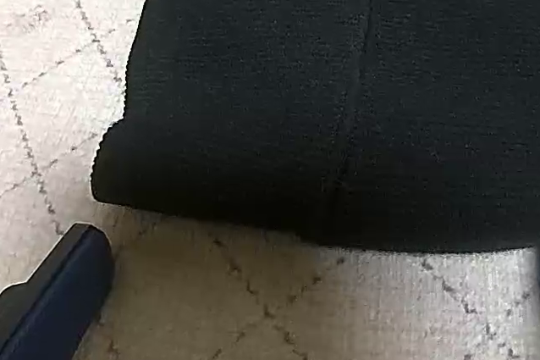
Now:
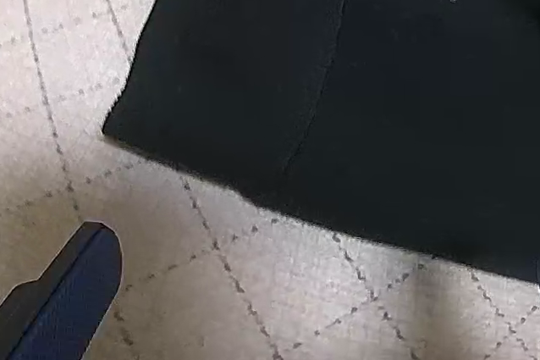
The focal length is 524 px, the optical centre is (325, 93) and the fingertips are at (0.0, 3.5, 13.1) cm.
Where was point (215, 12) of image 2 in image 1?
[212, 0]
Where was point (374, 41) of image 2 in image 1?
out of view
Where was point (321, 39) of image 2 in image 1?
out of view
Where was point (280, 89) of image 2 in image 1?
[311, 76]
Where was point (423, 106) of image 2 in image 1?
[502, 49]
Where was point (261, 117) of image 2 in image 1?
[293, 120]
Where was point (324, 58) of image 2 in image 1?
[359, 20]
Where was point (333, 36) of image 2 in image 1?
out of view
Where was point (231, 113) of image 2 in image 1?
[253, 124]
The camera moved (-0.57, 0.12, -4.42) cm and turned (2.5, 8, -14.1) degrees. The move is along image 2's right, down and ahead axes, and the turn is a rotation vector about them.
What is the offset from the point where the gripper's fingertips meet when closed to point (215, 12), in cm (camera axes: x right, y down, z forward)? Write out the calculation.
In image 1: (212, 0)
Lens distortion: small
Without the rotation = (212, 0) rotated by (-2.5, -8, 14.1) degrees = (159, -14)
Disparity in x = 159 - 215 = -56 px
Pixels from centre = 159 - 325 = -166 px
Depth = (focal length × move right - pixels from centre × move ahead) / disparity = (524 × (-0.57) - (-166) × (-4.42)) / (-56) = (-298.68 - 733.72) / (-56) = -1032.4 / (-56) = 18.4 cm
Right of the camera = (x - centre x) × depth / focal length = (215 - 325) × 18.4 / 524 = -3.9 cm
Down from the camera = (y - centre y) × depth / focal length = (12 - 93) × 18.4 / 524 = -2.8 cm
From the fingertips = (right, down, depth) - fingertips = (-3.9, -2.8, 18.4) - (0.0, 3.5, 13.1) = (-3.9, -6.3, 5.3) cm
Would closing now pinch that exact spot? no
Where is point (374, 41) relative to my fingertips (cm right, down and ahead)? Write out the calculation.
In image 1: out of view, so can't triangulate
Depth by eye ≈ 19.3 cm
Right of the camera = (x - centre x) × depth / focal length = (374 - 325) × 19.3 / 524 = 1.8 cm
Down from the camera = (y - centre y) × depth / focal length = (41 - 93) × 19.3 / 524 = -1.9 cm
From the fingertips = (right, down, depth) - fingertips = (1.8, -1.9, 19.3) - (0.0, 3.5, 13.1) = (1.8, -5.4, 6.2) cm
Would closing now pinch that exact spot? no
